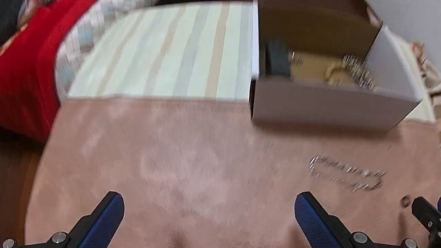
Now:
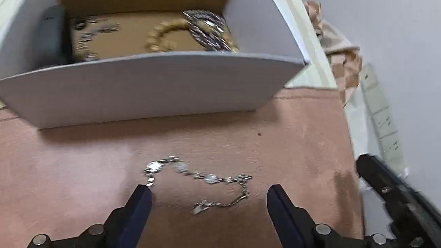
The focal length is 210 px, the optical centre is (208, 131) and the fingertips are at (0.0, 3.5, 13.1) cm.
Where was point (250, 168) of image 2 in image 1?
[381, 169]
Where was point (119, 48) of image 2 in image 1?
[308, 77]
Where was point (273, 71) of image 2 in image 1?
[400, 106]
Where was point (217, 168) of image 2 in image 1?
[364, 165]
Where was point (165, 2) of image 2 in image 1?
[329, 48]
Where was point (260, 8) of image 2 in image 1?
[392, 62]
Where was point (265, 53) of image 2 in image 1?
[395, 93]
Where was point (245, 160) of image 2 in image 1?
[378, 163]
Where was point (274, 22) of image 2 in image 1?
[401, 73]
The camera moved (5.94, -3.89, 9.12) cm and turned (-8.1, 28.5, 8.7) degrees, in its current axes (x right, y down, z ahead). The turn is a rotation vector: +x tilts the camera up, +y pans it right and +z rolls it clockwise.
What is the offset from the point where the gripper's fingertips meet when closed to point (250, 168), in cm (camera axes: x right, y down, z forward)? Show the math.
Same point in image 1: (381, 169)
Lens distortion: large, but it mostly cancels out here
Without the rotation = (381, 169) rotated by (8.1, -28.5, -8.7) degrees = (249, 120)
Shift in y = 120 − 168 = -48 px
Pixels from centre = 120 − 131 = -11 px
Depth = (focal length × move down − pixels from centre × move ahead) ÷ shift = (210 × (-3.89) − (-11) × 9.12) ÷ (-48) = (-816.9 − (-100.32)) ÷ (-48) = -716.58 ÷ (-48) = 14.9 cm
Right of the camera = (x − centre x) × depth ÷ focal length = (250 − 208) × 14.9 ÷ 210 = 3.0 cm
Down from the camera = (y − centre y) × depth ÷ focal length = (168 − 131) × 14.9 ÷ 210 = 2.6 cm
Offset = (right, down, depth) − fingertips = (3.0, 2.6, 14.9) − (0.0, 3.5, 13.1) = (3.0, -0.9, 1.8) cm
Between the fingers? no
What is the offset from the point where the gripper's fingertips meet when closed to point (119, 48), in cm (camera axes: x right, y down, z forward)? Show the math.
Same point in image 1: (308, 77)
Lens distortion: too large to triangulate
Depth by eye ≈ 15.7 cm
Right of the camera ≈ -7.5 cm
Down from the camera ≈ -7.1 cm
Offset = (right, down, depth) − fingertips = (-7.5, -7.1, 15.7) − (0.0, 3.5, 13.1) = (-7.5, -10.6, 2.6) cm
Between the fingers? no
